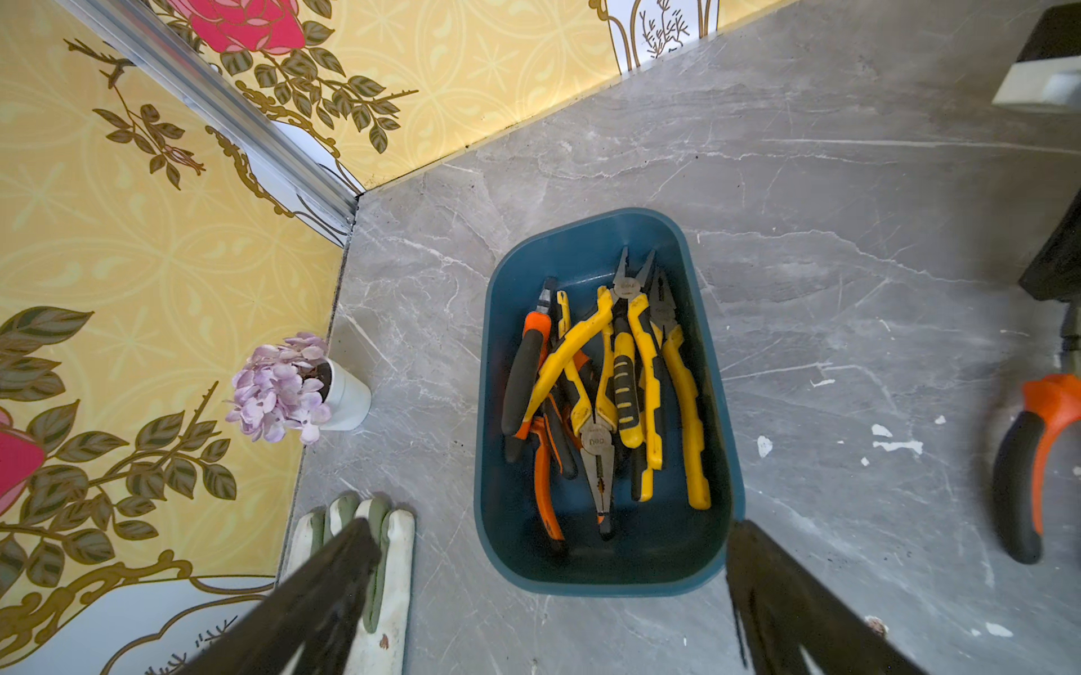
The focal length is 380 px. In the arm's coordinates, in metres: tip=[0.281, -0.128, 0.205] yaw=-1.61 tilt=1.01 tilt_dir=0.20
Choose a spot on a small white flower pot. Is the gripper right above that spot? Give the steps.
Small white flower pot: pixel (351, 395)
Where the gripper would land: (648, 544)
Offset right in the image ≈ -0.278 m
Offset up in the image ≈ 0.127 m
Image right, in the arm's axes = (cos(yaw), sin(yaw)) = (cos(-1.61), sin(-1.61)) = (-0.039, -0.999)
Image up, in the arm's axes = (-sin(yaw), cos(yaw)) = (0.999, -0.039)
Move = offset right · image right + offset up · image up = -0.278 · (-0.039, -0.999) + 0.127 · (0.999, -0.039) = (0.138, 0.273) m
New position = tip + move = (0.281, -0.128) + (0.138, 0.273) = (0.419, 0.145) m
Distance to move = √(0.138² + 0.273²) = 0.306 m
Lined up (within 0.02 m)? 0.306 ≥ 0.02, so no
